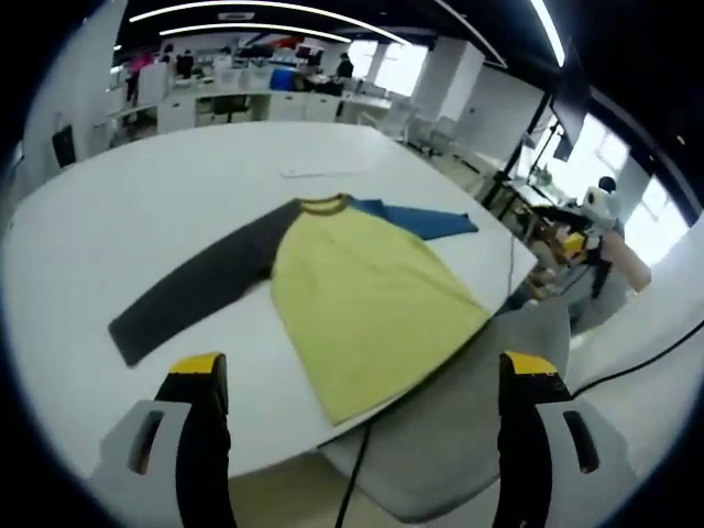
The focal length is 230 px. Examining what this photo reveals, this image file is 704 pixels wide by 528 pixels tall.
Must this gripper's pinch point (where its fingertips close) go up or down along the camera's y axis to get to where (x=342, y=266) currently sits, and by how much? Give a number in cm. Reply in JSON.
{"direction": "up", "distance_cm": 3.4}

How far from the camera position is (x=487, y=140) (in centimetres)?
400.2

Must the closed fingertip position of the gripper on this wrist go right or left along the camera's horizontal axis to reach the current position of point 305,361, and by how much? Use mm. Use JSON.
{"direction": "left", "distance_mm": 71}

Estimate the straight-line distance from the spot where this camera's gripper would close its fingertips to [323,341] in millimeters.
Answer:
200

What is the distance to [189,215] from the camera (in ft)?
1.29

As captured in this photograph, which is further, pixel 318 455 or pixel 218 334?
pixel 218 334

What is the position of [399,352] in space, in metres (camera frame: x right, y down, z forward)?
(0.057, 0.142, 0.326)

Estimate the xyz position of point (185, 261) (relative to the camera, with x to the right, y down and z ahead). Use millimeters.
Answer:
(-304, 6, 318)

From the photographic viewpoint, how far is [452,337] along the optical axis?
1.217 feet

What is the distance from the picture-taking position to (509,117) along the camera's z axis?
11.162 feet

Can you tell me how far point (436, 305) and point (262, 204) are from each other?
42.3 cm

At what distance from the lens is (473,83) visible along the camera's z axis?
3.26 meters

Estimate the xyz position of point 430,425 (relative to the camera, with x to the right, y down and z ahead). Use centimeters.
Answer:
(9.7, 23.5, 25.4)

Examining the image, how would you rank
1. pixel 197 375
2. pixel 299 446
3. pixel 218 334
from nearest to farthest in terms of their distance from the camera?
pixel 197 375, pixel 299 446, pixel 218 334

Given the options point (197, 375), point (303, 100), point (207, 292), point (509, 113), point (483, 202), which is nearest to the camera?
point (197, 375)

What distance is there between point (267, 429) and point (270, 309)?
17.2cm

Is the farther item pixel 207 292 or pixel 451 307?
pixel 451 307

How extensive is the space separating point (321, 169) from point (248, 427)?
2.198 feet

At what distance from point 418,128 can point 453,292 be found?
136.80 inches

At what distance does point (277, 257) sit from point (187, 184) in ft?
1.21

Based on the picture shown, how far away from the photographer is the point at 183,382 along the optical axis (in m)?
0.06

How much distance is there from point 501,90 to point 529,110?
30.24 inches

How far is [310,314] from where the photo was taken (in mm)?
331

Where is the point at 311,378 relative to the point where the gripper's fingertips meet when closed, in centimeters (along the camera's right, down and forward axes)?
(-6.1, 10.4, 13.9)

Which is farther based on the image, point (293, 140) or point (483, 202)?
point (483, 202)

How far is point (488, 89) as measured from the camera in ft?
11.47

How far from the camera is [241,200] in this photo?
0.47 m
